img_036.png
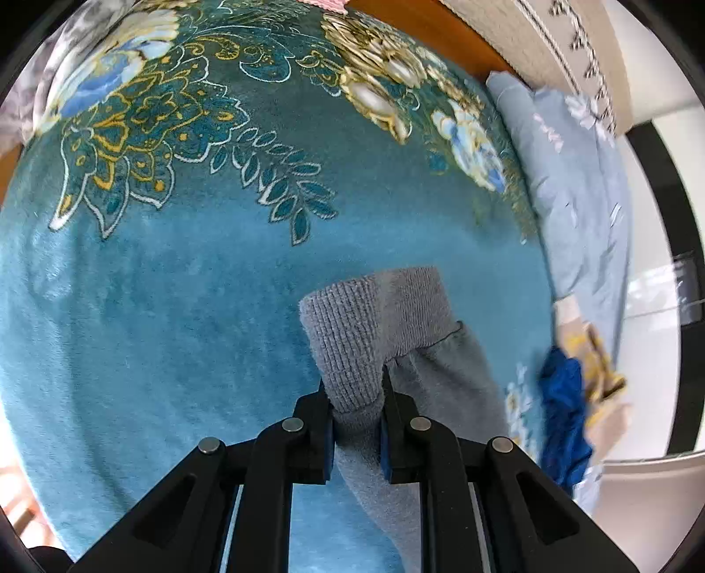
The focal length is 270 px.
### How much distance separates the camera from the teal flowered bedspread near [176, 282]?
12.4 centimeters

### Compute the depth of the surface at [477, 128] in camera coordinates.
40.0 centimeters

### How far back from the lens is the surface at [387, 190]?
22.7 centimeters

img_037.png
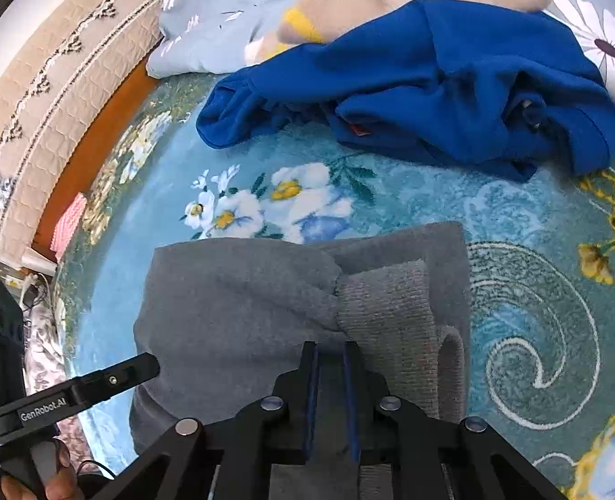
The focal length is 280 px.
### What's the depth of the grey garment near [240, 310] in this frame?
14.4 centimeters

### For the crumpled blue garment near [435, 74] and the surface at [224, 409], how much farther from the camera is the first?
2.7 centimeters

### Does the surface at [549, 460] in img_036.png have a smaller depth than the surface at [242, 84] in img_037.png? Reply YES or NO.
NO

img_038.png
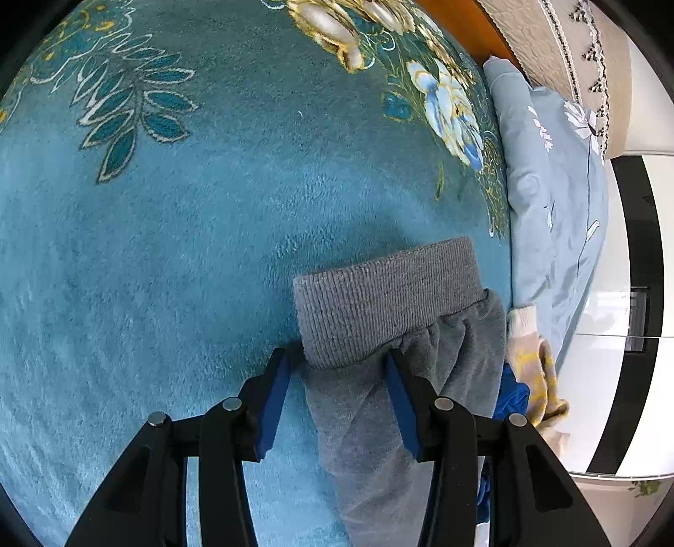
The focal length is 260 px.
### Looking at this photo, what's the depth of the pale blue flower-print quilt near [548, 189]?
41.7 centimeters

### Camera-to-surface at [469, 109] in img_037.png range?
13.6 centimeters

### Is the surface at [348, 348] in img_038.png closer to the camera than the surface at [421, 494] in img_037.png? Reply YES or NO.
NO

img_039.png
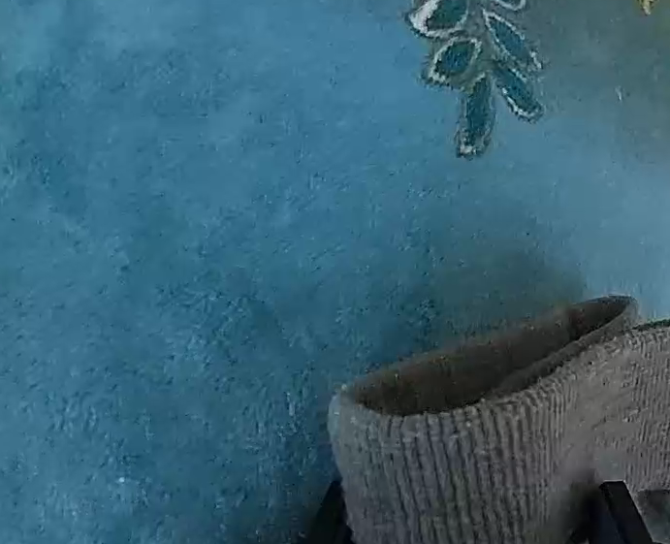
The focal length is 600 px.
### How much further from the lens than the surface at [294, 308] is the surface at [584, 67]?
8.4 centimeters

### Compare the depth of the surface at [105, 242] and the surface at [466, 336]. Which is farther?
the surface at [466, 336]

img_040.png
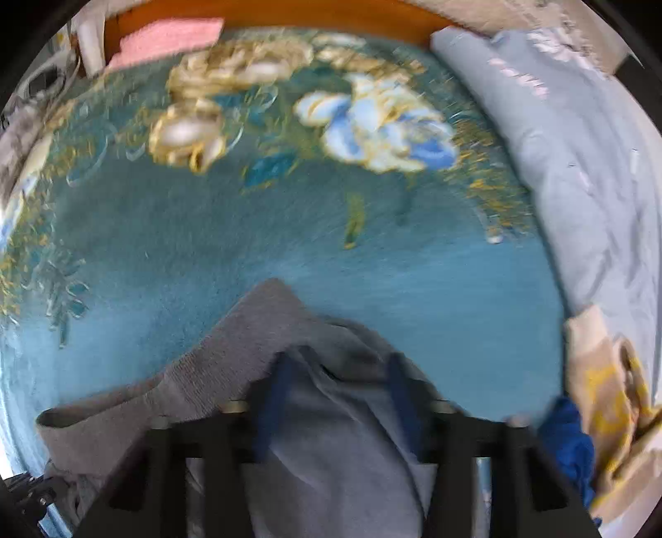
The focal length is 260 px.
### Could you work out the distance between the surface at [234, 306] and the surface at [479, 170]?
29.7 centimeters

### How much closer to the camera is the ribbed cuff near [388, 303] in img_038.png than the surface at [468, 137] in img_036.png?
24.5 centimeters

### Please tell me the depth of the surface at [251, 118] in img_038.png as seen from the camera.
10.6 centimeters

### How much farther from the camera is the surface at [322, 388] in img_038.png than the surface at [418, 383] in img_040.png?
2.3 centimeters

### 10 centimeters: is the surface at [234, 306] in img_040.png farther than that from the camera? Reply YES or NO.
YES

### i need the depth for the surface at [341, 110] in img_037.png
19.4 centimeters

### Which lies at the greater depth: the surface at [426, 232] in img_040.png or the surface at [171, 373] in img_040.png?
the surface at [426, 232] in img_040.png

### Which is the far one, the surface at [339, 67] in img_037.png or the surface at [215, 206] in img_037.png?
the surface at [215, 206] in img_037.png

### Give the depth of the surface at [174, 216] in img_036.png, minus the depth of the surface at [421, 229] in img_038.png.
-7.4 centimeters

